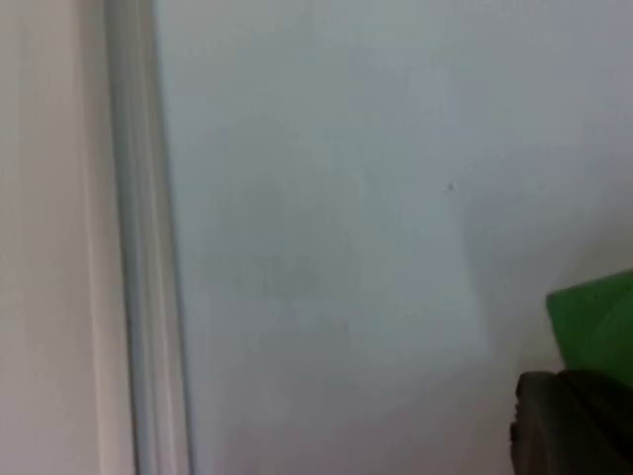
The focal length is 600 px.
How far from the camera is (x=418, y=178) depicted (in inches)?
5.59

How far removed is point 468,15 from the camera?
0.154 m

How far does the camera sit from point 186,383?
0.413ft

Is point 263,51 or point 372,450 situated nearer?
point 372,450

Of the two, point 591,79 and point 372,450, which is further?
point 591,79

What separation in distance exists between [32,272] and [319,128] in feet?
0.231

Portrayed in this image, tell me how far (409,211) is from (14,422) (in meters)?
0.094

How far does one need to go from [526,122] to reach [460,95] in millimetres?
17

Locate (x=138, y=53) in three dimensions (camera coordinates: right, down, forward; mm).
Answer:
(-43, -46, 143)

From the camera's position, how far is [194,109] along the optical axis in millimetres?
141

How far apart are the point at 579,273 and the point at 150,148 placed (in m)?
0.102

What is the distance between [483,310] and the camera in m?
0.136

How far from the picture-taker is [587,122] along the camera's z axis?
5.89 inches

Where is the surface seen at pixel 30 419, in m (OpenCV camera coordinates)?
(-0.058, 0.034, 0.121)

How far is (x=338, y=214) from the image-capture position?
0.138 metres

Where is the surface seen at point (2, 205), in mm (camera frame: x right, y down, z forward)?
(-68, -9, 131)

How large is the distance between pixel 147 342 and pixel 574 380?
84 millimetres

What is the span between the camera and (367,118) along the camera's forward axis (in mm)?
145

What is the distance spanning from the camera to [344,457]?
0.125m

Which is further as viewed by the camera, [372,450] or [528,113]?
[528,113]

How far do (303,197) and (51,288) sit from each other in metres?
0.057
